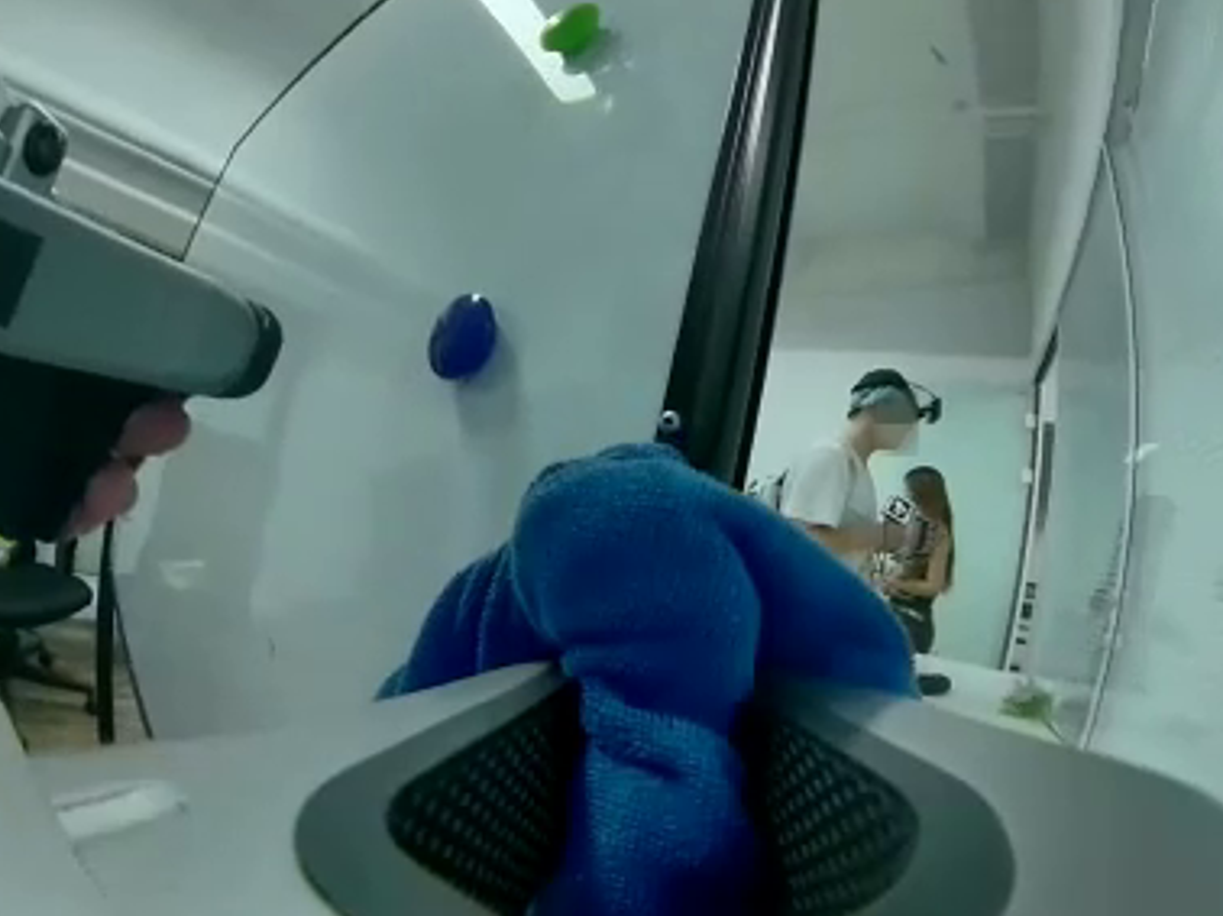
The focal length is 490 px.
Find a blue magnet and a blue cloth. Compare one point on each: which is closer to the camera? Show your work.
Blue magnet: pixel (464, 338), depth ≈ 14.3 cm
Blue cloth: pixel (664, 590), depth ≈ 8.0 cm
Compare the depths: 8.0 < 14.3
Closer: blue cloth
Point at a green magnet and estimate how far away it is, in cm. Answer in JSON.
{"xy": [580, 27], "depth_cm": 16.2}
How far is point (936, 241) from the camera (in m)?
2.651
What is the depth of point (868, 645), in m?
0.088
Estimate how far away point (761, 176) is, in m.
0.119
